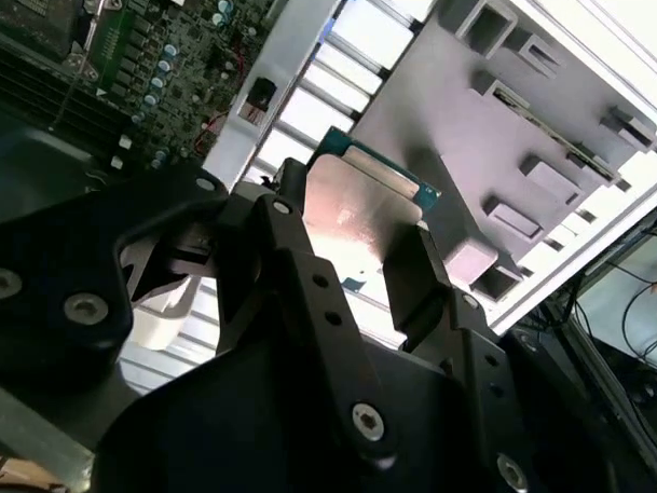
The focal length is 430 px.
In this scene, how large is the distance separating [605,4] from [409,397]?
0.355m

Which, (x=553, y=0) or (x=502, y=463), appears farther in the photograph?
(x=553, y=0)

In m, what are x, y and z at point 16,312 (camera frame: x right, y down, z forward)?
(-0.043, 0.009, 0.058)

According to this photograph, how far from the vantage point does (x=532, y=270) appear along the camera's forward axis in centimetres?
44.8

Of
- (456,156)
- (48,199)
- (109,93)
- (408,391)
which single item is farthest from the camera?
(456,156)

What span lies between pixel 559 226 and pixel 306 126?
0.263m

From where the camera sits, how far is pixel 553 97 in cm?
33.8

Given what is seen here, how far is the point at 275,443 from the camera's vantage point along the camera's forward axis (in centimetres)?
6.3

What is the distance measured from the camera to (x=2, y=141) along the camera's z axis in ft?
0.988

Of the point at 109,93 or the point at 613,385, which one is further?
the point at 613,385

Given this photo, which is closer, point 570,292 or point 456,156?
point 456,156

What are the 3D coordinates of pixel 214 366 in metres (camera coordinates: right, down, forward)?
(-0.019, 0.020, 0.070)

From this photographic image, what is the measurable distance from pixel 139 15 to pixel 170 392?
0.306 m

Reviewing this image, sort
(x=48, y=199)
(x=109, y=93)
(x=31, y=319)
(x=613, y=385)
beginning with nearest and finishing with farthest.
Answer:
(x=31, y=319) < (x=48, y=199) < (x=109, y=93) < (x=613, y=385)

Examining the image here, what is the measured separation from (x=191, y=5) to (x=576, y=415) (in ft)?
1.024

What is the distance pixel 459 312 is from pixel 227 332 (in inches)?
2.31

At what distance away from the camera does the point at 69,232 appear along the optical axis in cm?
7.4

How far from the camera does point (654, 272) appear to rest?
1.348 metres

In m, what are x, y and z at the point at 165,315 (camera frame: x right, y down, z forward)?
(-0.094, 0.040, 0.246)

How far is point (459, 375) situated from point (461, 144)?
305mm

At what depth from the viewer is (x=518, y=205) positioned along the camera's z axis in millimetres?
394

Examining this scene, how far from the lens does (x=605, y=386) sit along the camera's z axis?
3.975ft

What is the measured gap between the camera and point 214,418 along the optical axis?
0.061m
